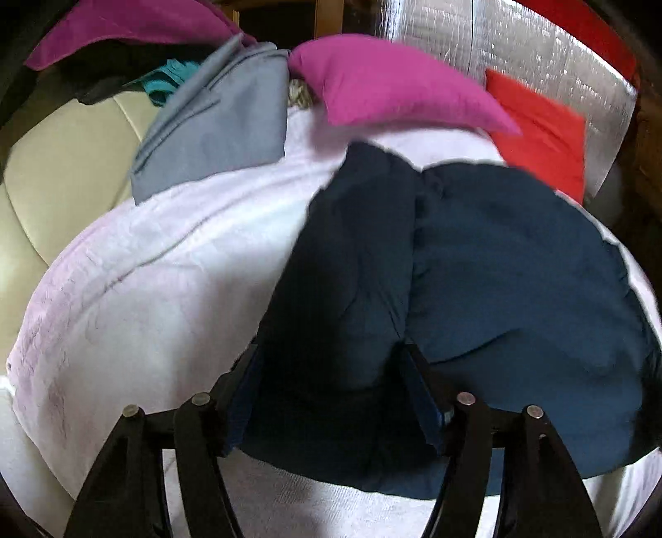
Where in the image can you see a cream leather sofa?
(54,174)

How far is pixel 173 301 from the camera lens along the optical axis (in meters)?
0.188

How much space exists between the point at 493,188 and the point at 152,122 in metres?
0.507

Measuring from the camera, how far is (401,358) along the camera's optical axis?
0.113m

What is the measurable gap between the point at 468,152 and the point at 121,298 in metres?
0.553

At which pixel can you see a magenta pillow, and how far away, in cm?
(393, 91), 26.6 cm

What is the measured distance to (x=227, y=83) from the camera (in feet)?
1.078

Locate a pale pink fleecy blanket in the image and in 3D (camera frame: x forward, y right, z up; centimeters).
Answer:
[137, 298], at (18.7, -18.2, -1.4)

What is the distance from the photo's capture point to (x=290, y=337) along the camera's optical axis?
0.125m

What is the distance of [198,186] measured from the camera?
0.305 meters

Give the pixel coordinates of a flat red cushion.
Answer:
(542, 133)

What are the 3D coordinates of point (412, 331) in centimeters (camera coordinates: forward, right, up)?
(12.4, 4.1, -2.4)

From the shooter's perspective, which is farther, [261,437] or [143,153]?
[143,153]

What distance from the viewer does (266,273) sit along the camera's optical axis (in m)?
0.208

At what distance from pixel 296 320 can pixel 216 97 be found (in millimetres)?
428

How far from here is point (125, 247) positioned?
9.15 inches

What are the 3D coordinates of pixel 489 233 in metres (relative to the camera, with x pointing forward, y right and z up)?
(0.159, 0.117, 0.037)

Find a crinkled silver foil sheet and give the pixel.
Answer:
[538,54]

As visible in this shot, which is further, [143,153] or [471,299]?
[143,153]

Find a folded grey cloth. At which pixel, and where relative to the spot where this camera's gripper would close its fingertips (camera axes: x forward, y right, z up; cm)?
(215, 128), offset (18.7, -18.2, 27.8)

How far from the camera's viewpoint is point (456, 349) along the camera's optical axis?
117 millimetres

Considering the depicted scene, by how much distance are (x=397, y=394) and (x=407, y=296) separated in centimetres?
5.3

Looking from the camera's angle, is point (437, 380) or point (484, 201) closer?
point (437, 380)
